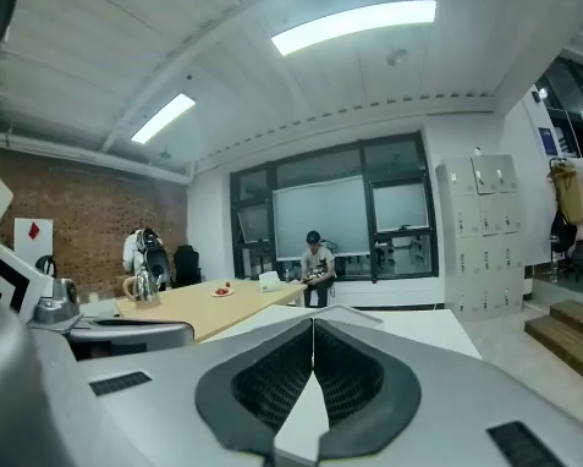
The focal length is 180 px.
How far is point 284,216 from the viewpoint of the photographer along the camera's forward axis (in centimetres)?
317.1

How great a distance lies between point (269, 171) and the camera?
10.685 feet

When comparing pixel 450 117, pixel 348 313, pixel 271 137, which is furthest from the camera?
pixel 271 137

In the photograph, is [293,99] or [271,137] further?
[271,137]

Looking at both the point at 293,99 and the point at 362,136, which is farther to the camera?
the point at 362,136

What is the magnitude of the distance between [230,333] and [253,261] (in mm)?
2957

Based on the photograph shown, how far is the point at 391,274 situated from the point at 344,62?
273.4 centimetres

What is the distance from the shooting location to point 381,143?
2.444m

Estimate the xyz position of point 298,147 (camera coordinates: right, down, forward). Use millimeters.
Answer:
(96, -1389, 2814)

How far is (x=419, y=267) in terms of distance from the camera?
2231 mm

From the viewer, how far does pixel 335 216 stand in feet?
9.065

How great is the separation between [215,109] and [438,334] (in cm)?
295.4

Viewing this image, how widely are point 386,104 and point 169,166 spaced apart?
4.123 metres

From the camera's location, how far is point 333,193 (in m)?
2.783

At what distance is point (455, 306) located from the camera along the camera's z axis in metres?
1.465

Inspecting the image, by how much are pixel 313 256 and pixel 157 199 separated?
3181 mm

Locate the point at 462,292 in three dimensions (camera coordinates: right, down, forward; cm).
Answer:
(176.8, 64.0, 140.4)

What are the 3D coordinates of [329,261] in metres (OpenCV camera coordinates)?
(0.485, 0.358, 2.329)

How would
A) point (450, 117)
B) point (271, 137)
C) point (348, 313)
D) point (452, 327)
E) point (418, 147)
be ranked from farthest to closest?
point (271, 137) > point (418, 147) > point (450, 117) > point (348, 313) > point (452, 327)

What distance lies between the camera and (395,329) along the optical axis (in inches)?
19.47

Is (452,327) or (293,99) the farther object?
(293,99)

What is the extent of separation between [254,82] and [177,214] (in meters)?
3.036

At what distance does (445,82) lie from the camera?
138.9 centimetres
